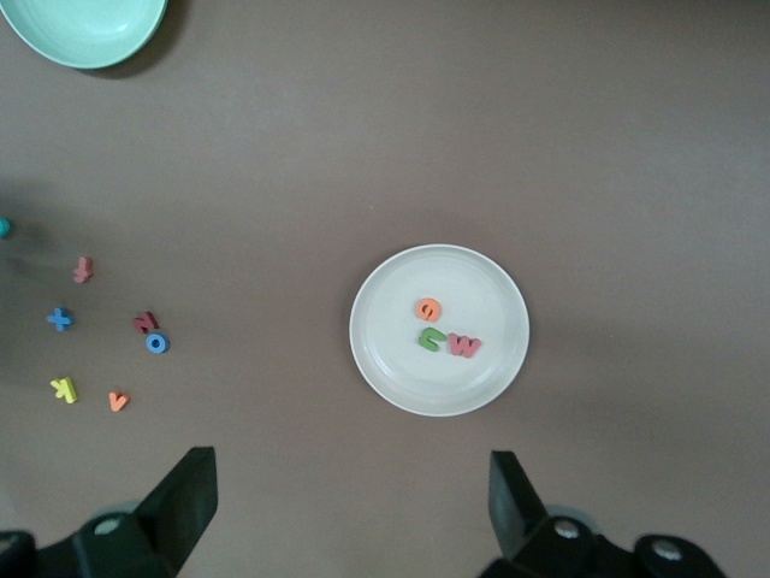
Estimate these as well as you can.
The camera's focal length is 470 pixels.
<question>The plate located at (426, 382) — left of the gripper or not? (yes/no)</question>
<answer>no</answer>
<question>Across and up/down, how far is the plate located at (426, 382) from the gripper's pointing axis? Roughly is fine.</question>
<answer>right: 2 inches and down: 4 inches</answer>
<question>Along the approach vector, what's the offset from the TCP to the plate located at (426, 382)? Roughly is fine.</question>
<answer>15 inches</answer>
